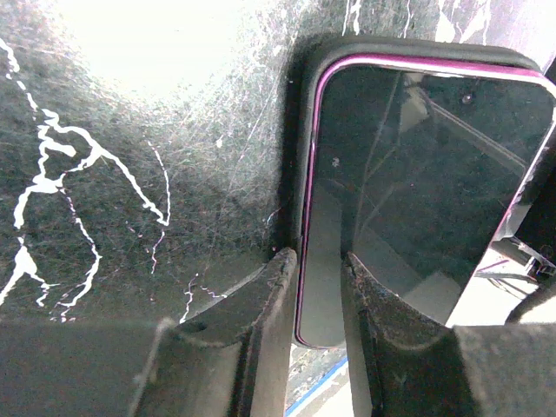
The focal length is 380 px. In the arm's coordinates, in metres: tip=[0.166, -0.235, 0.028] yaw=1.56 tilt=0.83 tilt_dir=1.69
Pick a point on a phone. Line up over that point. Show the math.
Phone: at (431, 116)
Spot straight below the gripper: (317, 256)
Gap right in the image ≈ 0.028 m
Gap up in the image ≈ 0.058 m
Image right, in the arm's axes = (cos(yaw), sin(yaw)) = (cos(1.56), sin(1.56)) = (0.011, 1.000)
Image up, in the arm's axes = (-sin(yaw), cos(yaw)) = (-1.000, 0.011)
Move = gap right × image right + gap up × image up = 0.028 × (0.011, 1.000) + 0.058 × (-1.000, 0.011) = (-0.058, 0.029) m
Target = tip + move = (0.166, -0.235) + (-0.058, 0.029) = (0.108, -0.206) m
Length of the move = √((-0.058)² + 0.029²) = 0.065 m
Lined up already (within 0.02 m)? 0.065 ≥ 0.02, so no
